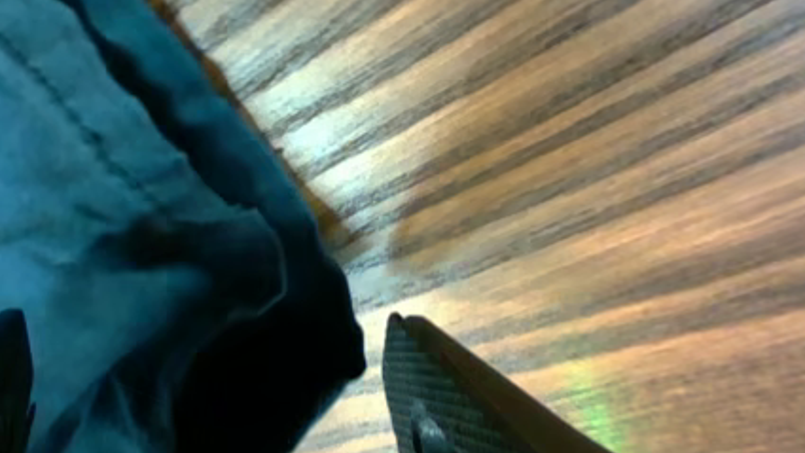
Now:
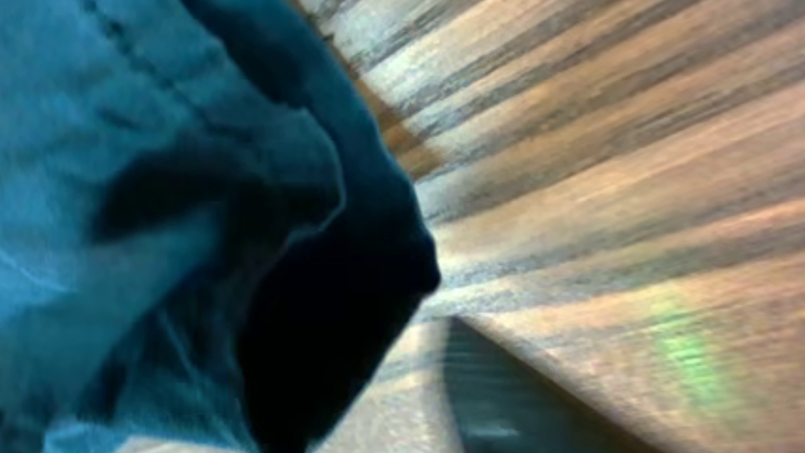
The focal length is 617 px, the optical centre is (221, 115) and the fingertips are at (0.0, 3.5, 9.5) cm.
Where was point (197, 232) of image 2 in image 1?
[154, 309]
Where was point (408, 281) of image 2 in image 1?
[336, 367]
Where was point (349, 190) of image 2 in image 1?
[290, 280]
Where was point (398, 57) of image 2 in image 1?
[337, 170]
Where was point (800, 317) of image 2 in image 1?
[674, 394]
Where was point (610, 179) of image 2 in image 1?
[514, 275]
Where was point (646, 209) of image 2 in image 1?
[544, 300]
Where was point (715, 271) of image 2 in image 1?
[603, 354]
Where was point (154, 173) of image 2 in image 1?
[120, 258]
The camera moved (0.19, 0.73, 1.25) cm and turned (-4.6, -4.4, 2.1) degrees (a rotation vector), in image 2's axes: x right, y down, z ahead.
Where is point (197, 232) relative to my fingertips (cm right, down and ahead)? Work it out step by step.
Same point in image 1: (154, 309)
Lens distortion: small, but the point shifts too little to triangulate reliably
Depth by eye: about 9.6 cm
Right of the camera = (x - centre x) * depth / focal length = (197 - 221) * 9.6 / 617 = -0.4 cm
Down from the camera = (y - centre y) * depth / focal length = (232 - 115) * 9.6 / 617 = 1.8 cm
From the fingertips = (right, down, depth) - fingertips = (-0.4, 1.8, 9.6) - (0.0, 3.5, 9.5) = (-0.4, -1.7, 0.1) cm
Would the fingertips close on that exact spot? maybe
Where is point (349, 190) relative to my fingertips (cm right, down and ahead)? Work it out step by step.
Same point in image 1: (290, 280)
Lens distortion: small
With the camera's turn undone = (290, 280) rotated by (4.6, 4.4, -2.1) degrees = (342, 226)
Disparity in y = 226 - 190 = 36 px
Pixels from centre = 226 - 115 = 111 px
Depth = (focal length * move down - pixels from centre * move ahead) / disparity = (617 * 0.73 - 111 * 1.25) / 36 = (450.41 - 138.75) / 36 = 311.66 / 36 = 8.7 cm
Right of the camera = (x - centre x) * depth / focal length = (349 - 221) * 8.7 / 617 = 1.8 cm
Down from the camera = (y - centre y) * depth / focal length = (190 - 115) * 8.7 / 617 = 1.1 cm
From the fingertips = (right, down, depth) - fingertips = (1.8, 1.1, 8.7) - (0.0, 3.5, 9.5) = (1.8, -2.4, -0.8) cm
Would the fingertips close on that exact spot? no
